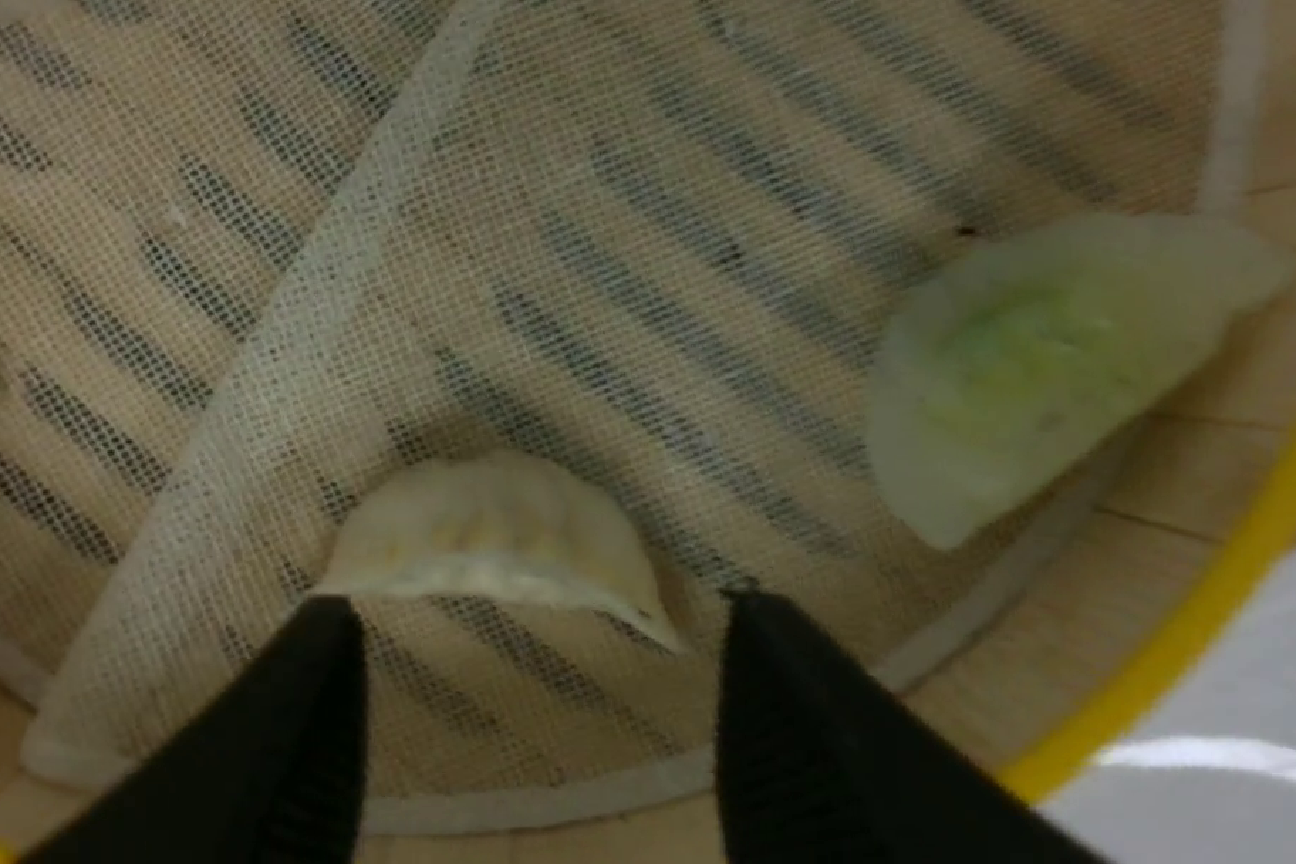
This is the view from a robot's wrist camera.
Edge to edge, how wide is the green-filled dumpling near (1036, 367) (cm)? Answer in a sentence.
The width across the green-filled dumpling near (1036, 367) works out to 3.2 cm.
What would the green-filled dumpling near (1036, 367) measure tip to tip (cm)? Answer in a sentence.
The longest side of the green-filled dumpling near (1036, 367) is approximately 5.6 cm.
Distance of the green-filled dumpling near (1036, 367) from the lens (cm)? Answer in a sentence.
In this image, the depth of the green-filled dumpling near (1036, 367) is roughly 17.6 cm.
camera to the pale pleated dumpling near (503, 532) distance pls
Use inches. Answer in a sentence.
The camera is separated from the pale pleated dumpling near (503, 532) by 7.2 in.
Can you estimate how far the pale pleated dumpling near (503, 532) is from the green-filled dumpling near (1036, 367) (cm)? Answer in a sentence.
In the real scene, the green-filled dumpling near (1036, 367) and the pale pleated dumpling near (503, 532) are separated by 7.7 cm, point to point.
